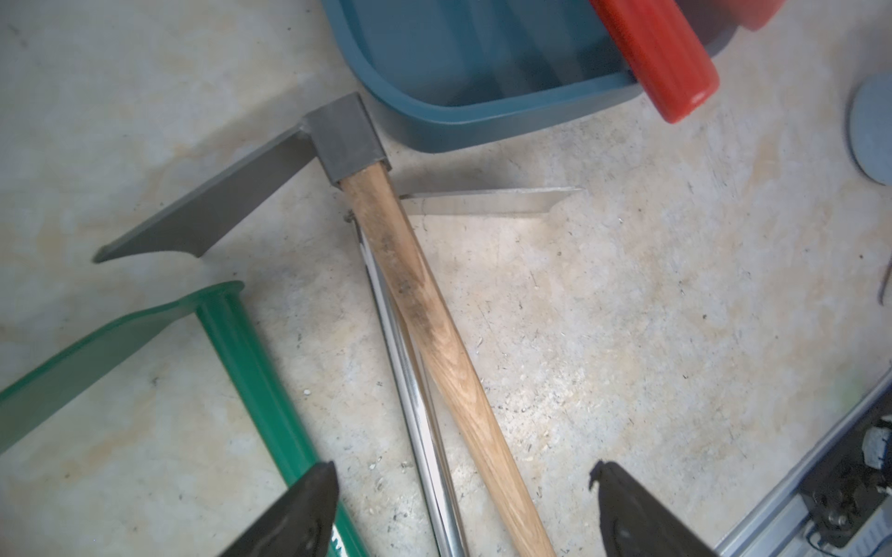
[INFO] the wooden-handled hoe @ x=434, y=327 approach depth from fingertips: 8.1 cm
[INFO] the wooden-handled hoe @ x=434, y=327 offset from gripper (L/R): left: 1.1 cm
